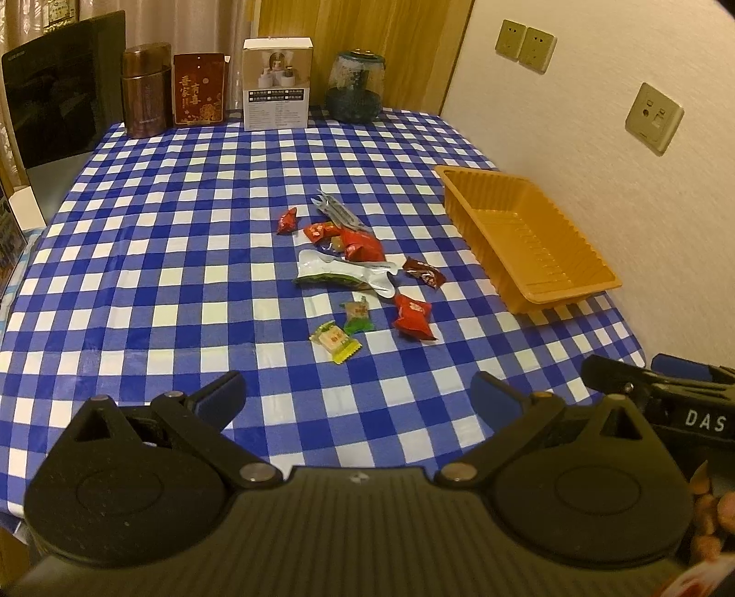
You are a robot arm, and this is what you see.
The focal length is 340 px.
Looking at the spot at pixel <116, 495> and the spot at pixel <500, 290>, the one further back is the spot at pixel <500, 290>.
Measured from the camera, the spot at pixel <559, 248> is 0.493 meters away.
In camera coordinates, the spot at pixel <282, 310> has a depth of 0.358 meters.
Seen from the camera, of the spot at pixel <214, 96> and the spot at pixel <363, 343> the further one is the spot at pixel <214, 96>.
